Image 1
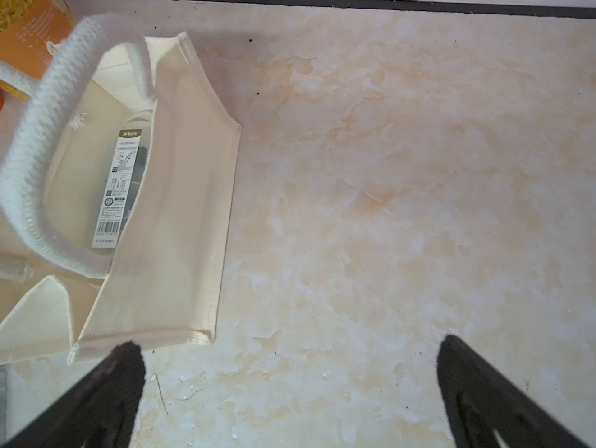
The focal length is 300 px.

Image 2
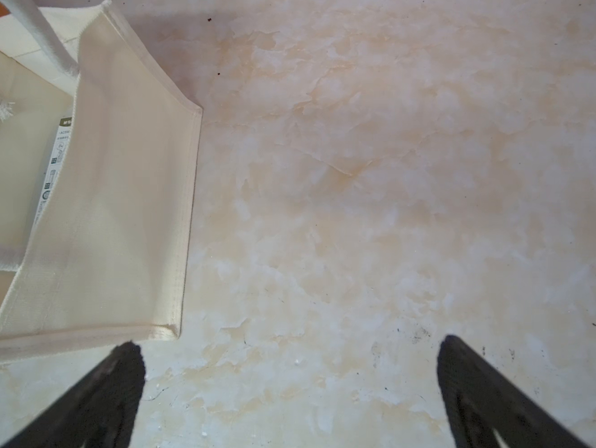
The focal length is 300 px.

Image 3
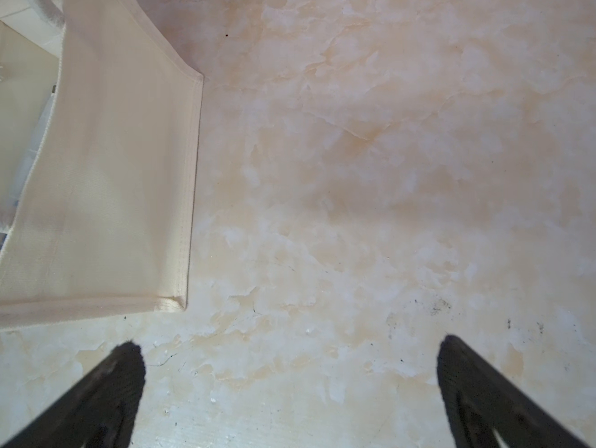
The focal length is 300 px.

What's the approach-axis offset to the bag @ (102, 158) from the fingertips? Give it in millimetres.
132

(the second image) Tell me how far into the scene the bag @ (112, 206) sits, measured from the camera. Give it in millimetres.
228

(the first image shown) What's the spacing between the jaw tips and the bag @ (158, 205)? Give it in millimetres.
174

